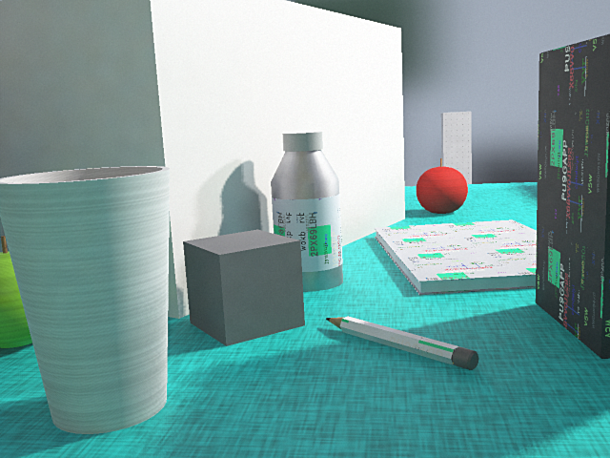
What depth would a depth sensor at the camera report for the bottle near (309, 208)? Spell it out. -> Forty-five centimetres
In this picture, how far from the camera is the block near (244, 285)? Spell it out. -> Thirty-six centimetres
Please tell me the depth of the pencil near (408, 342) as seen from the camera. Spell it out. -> Thirty-three centimetres
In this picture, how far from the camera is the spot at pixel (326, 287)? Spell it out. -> Forty-six centimetres
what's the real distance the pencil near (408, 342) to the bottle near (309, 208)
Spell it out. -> Fifteen centimetres
